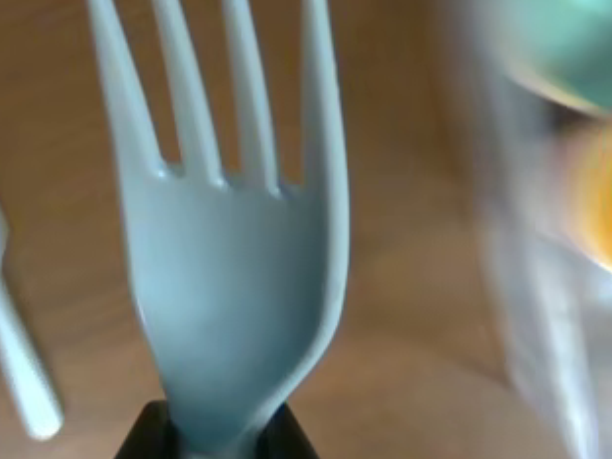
checking depth order, the spot at (501, 375) or the spot at (567, 4) nearer the camera?
Answer:
Closer: the spot at (567, 4)
Depth comparison between the spot at (210, 410) and the spot at (295, 110): which is farther?
Answer:
Looks like the spot at (295, 110).
camera to the spot at (0, 138) distance pls
Answer in inches.
Answer:
The camera is 13.5 in from the spot at (0, 138).
Distance of the spot at (459, 106) from the lens? Answer in inches.
Answer:
Estimated at 14.7 in.
So how far away from us is the spot at (212, 77) in this picture? Answer in inches.
Answer:
The spot at (212, 77) sits about 13.8 in away.
how far between the spot at (501, 375) and the spot at (567, 4)
Answer in inches.
Answer:
8.5 in or so.
